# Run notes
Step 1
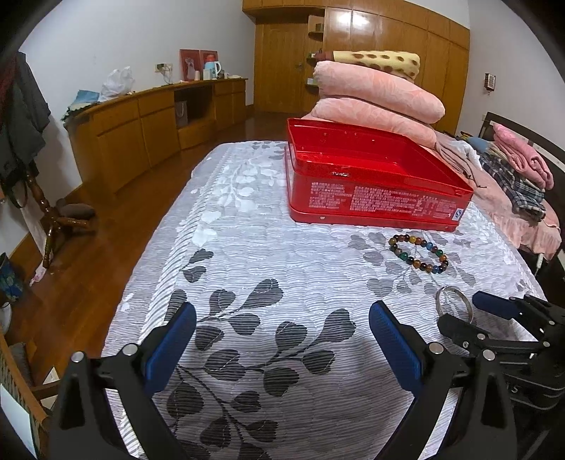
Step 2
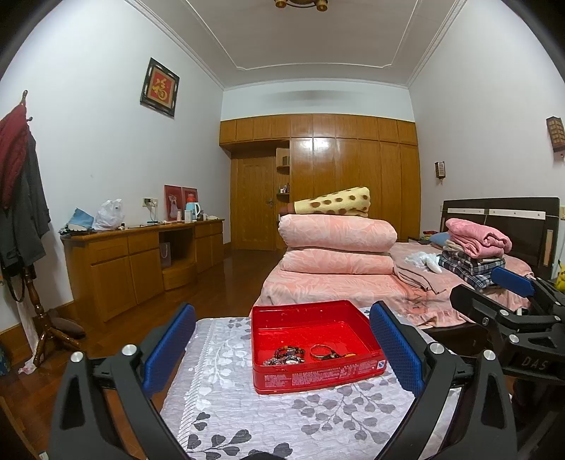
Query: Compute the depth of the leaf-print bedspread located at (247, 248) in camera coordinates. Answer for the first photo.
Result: 195 mm
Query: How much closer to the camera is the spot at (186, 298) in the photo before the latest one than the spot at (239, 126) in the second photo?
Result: 3337 mm
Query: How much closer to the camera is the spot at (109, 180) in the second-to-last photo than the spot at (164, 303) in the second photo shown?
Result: 577 mm
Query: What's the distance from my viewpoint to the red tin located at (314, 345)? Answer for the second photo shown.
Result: 436 mm
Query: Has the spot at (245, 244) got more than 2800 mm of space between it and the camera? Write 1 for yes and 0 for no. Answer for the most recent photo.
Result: 1
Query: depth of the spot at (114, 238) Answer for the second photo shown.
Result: 1206 mm
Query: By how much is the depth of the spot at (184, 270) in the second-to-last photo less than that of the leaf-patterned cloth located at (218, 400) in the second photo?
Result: 101 mm
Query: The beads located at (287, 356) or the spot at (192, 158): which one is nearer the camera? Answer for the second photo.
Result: the beads located at (287, 356)
